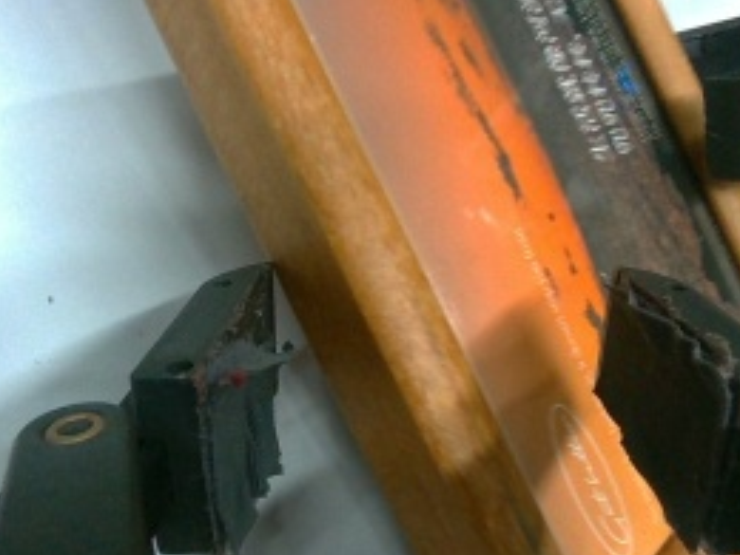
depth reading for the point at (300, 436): 11.5 centimeters
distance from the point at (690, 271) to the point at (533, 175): 4.7 centimeters
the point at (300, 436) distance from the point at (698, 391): 6.9 centimeters
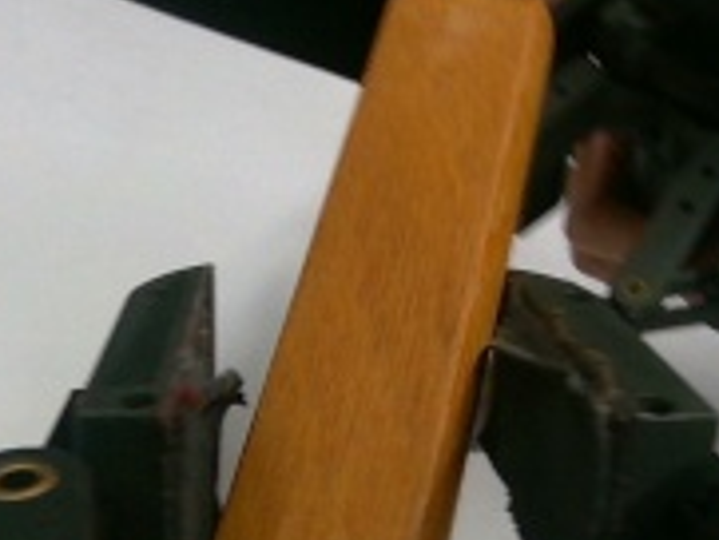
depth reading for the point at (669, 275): 19.3 centimeters
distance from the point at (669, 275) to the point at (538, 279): 9.7 centimeters
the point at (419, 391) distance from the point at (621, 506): 2.4 centimeters
